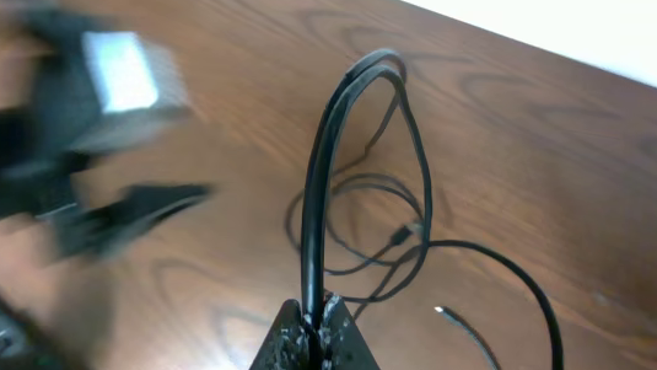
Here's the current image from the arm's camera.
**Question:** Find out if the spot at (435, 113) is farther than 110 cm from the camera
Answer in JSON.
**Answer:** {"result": false}

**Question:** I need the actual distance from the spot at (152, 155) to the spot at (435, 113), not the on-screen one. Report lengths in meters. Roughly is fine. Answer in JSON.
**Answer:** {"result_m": 0.43}

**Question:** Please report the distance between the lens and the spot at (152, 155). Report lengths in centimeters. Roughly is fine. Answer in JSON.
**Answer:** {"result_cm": 61}

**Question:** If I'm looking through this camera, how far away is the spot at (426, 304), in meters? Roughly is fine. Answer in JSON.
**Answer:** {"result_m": 0.49}

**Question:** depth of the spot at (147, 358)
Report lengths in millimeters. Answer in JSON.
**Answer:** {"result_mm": 489}

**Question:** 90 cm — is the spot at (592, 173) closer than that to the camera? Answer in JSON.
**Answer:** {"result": true}

